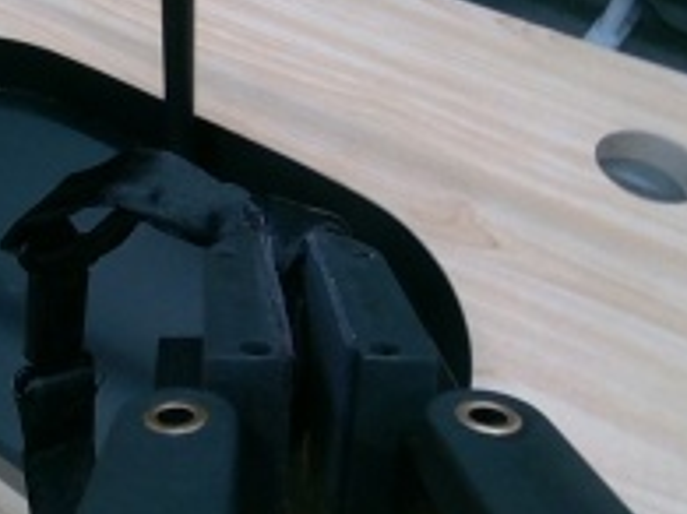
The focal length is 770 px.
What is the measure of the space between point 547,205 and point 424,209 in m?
0.06

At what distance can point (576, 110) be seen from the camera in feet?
1.31

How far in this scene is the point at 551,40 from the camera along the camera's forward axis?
1.443 feet

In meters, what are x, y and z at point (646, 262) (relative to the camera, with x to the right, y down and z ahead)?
(0.122, 0.002, 0.337)

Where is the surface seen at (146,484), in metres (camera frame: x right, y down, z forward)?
(-0.016, 0.019, 0.061)

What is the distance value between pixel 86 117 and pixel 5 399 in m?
0.15

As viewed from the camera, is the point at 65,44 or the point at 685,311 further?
the point at 65,44

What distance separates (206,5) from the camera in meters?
0.42

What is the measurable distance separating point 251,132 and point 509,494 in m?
0.31

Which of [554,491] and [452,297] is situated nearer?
[554,491]

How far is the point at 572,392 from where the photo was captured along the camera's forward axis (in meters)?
0.29

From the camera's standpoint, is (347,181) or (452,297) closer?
(452,297)

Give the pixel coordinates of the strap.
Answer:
(61, 311)

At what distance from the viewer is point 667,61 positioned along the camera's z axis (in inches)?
65.16

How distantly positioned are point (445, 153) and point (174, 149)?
0.13 meters

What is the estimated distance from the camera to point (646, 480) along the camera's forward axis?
26.8 cm

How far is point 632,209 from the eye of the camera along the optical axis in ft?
1.17

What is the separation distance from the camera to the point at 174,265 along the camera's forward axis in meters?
0.29
